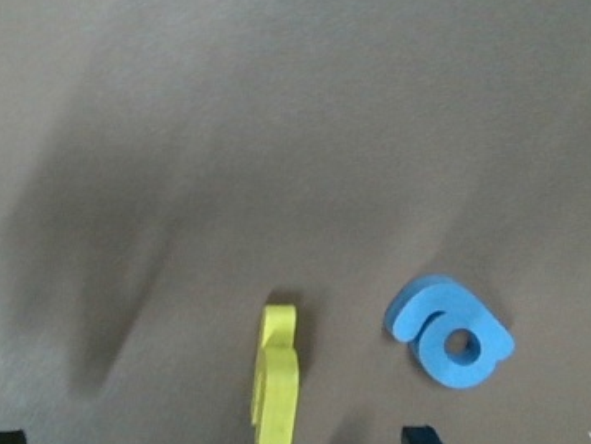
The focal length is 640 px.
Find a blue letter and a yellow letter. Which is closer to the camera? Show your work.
Blue letter: at (451, 332), depth: about 18.1 cm
Yellow letter: at (278, 377), depth: about 15.8 cm
Depths: 15.8 < 18.1
Closer: yellow letter
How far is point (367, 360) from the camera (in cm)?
18.1
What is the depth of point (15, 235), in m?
0.165
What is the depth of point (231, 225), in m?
0.170
